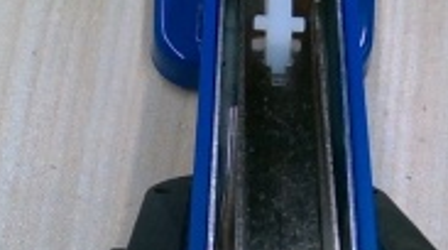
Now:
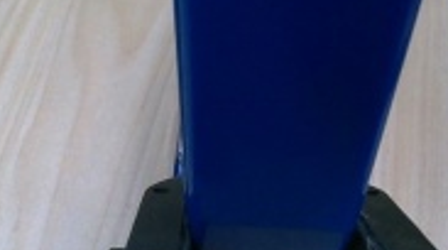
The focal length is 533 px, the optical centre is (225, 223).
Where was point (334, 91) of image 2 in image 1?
moved
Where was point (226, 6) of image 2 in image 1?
moved
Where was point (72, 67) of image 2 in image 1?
out of view
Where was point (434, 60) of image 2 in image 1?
out of view
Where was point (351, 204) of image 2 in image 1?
on the gripper
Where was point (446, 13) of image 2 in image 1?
out of view
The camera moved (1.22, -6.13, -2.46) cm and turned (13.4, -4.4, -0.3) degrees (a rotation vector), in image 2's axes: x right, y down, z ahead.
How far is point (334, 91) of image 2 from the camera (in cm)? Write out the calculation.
In image 1: it moved, so can't triangulate
Depth ≈ 6.4 cm
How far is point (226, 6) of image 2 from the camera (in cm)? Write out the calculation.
In image 1: it moved, so can't triangulate
Depth ≈ 5.7 cm
